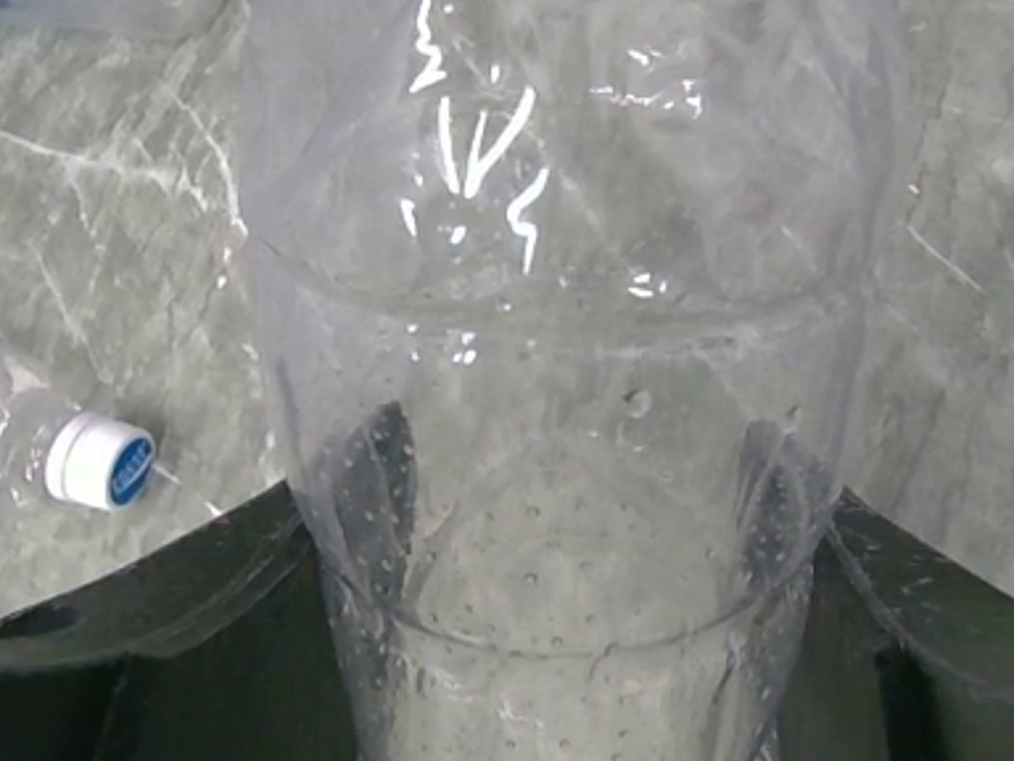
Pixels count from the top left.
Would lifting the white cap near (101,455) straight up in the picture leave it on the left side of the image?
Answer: Yes
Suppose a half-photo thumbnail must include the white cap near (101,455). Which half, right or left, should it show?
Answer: Left
